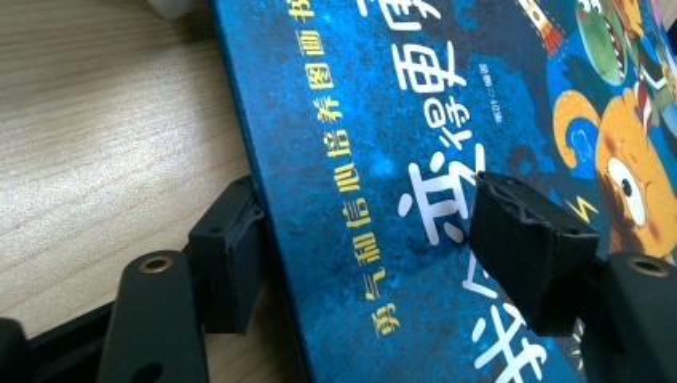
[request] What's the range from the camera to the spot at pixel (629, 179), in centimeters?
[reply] 17.5 cm
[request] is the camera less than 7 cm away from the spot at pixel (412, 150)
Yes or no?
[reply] no
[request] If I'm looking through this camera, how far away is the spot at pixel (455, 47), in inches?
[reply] 4.7 in
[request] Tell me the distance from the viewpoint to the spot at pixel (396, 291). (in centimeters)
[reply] 8.6 cm
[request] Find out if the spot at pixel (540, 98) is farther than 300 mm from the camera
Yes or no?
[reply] no
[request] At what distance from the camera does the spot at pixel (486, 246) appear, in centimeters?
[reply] 9.0 cm
